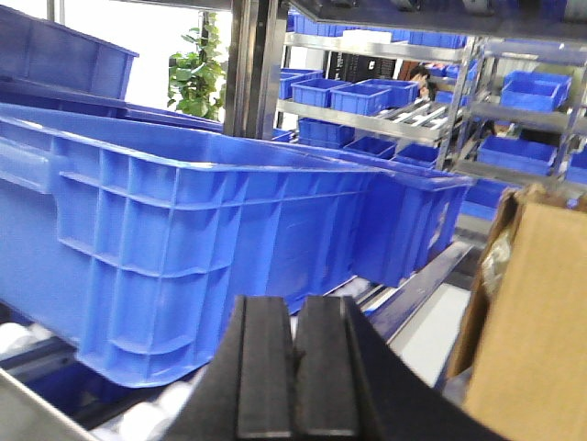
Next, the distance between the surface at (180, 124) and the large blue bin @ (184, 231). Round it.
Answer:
about 69cm
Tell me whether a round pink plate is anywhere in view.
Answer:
No, there isn't one.
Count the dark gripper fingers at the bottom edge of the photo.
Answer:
There are two dark gripper fingers.
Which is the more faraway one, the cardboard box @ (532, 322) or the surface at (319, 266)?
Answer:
the surface at (319, 266)
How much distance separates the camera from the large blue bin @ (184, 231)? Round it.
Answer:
about 31cm
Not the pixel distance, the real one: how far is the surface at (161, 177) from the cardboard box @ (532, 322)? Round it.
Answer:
about 26cm
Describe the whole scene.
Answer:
Large blue plastic bins sit on a roller track in the foreground, with brown cardboard on the right. Behind them, metal racks hold many smaller blue bins, and a green leafy plant is visible in the bright background.
